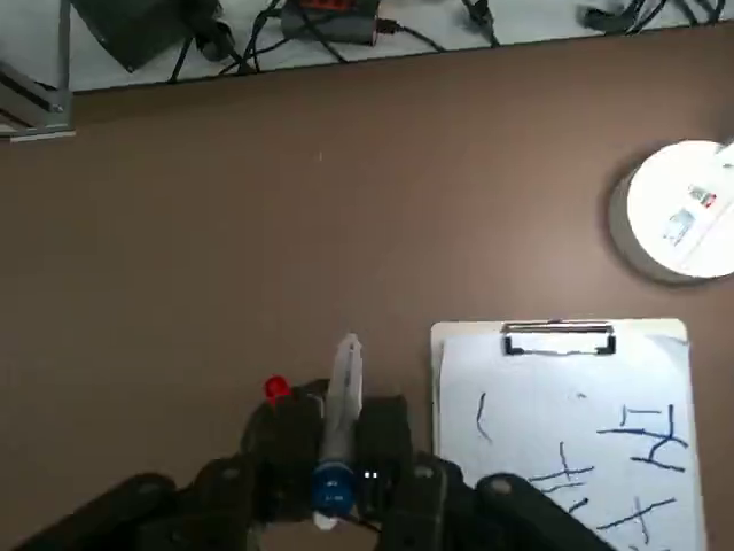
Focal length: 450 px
(1) What's the depth of pixel (635, 358) in this frame? I need it in meters. Round it.
Solution: Around 0.38 m
(2) What's the depth of pixel (168, 109) in this frame? I need it in meters. Round it.
Solution: Around 0.45 m
(3) Report the depth value at pixel (78, 307). I need it in meters. Round it.
Solution: Around 0.43 m
(4) At what distance from the camera does pixel (578, 138) appear? I need it in meters. Round it.
Solution: Around 0.42 m
(5) How far does the camera sit from pixel (254, 116)? I need it in meters. Round it.
Solution: Around 0.44 m
